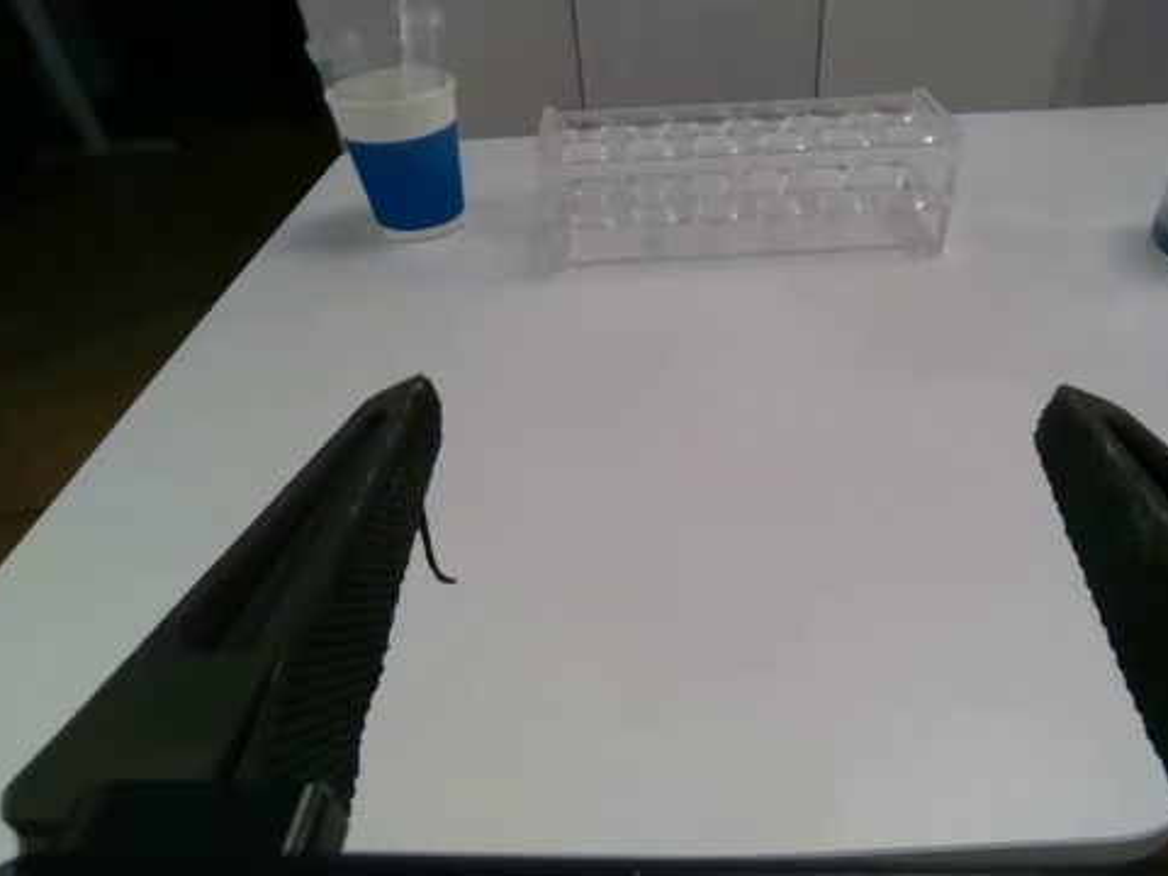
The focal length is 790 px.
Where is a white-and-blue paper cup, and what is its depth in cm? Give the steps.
Position in the image: (395, 118)
Edge pixels: (388, 68), (402, 238)
Apparent size = sqrt((402 - 388)^2 + (238 - 68)^2) = 171 px
Actual size: about 10.1 cm
Depth = focal length * actual size / apparent size = 790 * 10.1 / 171 = 46.7 cm
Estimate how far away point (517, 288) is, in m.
0.463
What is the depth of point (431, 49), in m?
0.459
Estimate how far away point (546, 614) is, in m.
0.281
